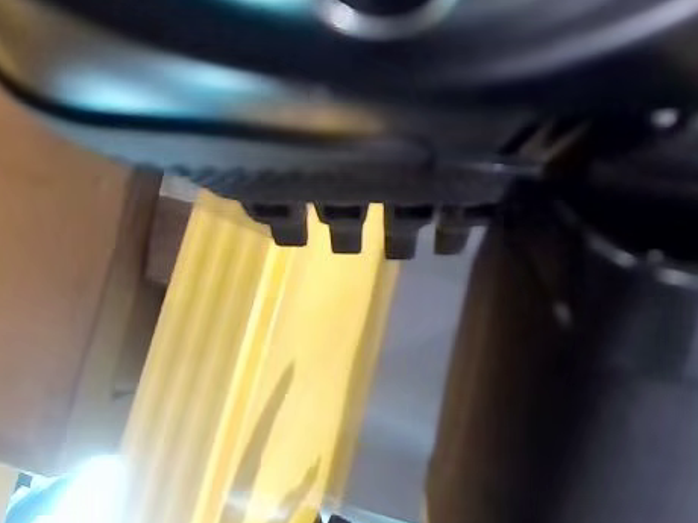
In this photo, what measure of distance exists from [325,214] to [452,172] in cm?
6.4

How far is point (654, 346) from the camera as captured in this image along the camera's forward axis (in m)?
0.040

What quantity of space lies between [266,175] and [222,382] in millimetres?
150

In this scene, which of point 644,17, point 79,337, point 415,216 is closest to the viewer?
point 644,17

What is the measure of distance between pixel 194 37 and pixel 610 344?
0.049 metres

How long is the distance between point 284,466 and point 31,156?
0.381 meters

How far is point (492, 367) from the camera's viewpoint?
0.179ft

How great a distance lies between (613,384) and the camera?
0.042 metres

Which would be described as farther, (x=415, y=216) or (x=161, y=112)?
(x=415, y=216)

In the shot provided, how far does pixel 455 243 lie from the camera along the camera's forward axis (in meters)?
0.117

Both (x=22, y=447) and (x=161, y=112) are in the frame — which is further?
(x=22, y=447)

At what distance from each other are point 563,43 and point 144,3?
0.038 meters

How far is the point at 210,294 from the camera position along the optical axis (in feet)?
0.655

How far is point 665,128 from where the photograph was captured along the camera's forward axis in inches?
1.82

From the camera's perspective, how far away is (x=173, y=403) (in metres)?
0.194

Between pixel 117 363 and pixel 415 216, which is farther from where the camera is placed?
pixel 117 363

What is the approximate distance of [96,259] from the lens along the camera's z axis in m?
0.434

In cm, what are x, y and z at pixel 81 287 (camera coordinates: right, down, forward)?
(-24.5, 2.5, 43.4)

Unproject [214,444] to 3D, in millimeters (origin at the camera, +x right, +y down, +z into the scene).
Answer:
(-56, 78, 190)

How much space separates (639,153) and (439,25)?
2.5cm

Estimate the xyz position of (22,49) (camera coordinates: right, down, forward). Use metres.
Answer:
(-0.032, -0.021, 0.049)

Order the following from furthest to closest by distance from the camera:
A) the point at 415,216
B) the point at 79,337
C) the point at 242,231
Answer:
the point at 79,337 > the point at 242,231 > the point at 415,216

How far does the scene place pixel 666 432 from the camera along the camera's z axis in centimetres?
4.1
